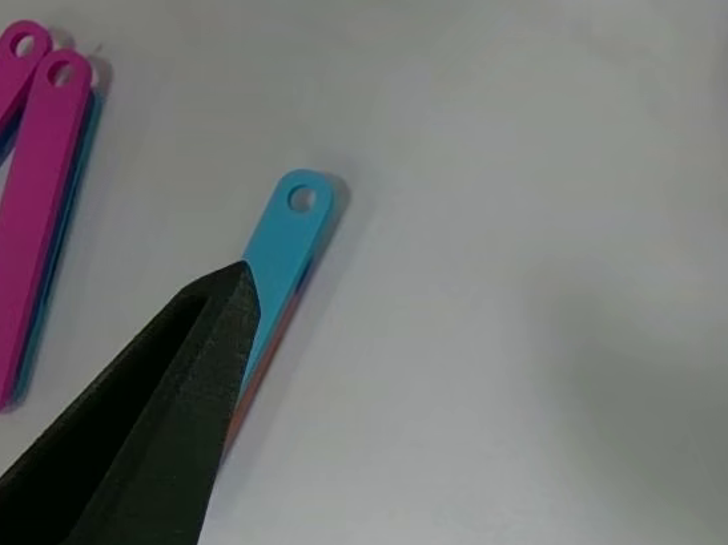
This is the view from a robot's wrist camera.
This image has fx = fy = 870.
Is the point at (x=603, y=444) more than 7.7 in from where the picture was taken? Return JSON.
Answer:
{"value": true}
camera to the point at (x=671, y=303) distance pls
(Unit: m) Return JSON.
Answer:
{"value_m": 0.257}
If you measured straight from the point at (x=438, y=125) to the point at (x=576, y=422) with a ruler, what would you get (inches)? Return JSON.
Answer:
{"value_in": 4.3}
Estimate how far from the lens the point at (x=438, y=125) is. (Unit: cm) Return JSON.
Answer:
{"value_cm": 29.5}
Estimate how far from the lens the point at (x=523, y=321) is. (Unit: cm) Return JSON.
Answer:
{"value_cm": 27.0}
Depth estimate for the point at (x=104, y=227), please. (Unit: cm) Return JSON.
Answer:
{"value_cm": 32.2}
